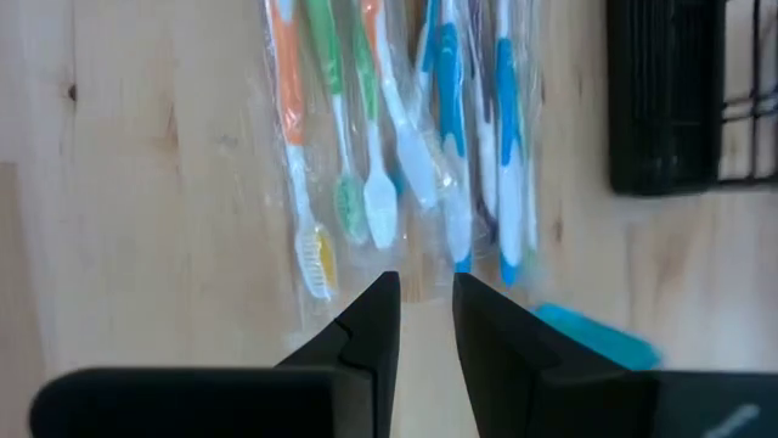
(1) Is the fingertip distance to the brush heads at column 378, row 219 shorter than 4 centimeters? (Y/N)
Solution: N
